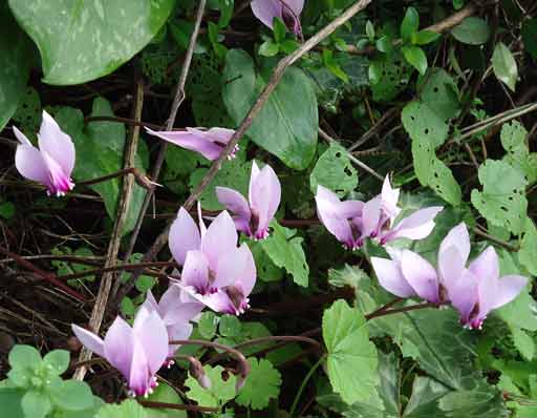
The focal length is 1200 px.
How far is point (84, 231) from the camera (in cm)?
42.4
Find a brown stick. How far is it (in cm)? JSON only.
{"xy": [115, 232], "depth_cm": 37.3}
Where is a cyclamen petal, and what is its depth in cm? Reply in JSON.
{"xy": [199, 140], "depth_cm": 34.7}
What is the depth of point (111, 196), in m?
0.380
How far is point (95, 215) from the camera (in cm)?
42.5
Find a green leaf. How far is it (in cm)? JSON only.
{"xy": [103, 155], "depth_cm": 39.0}
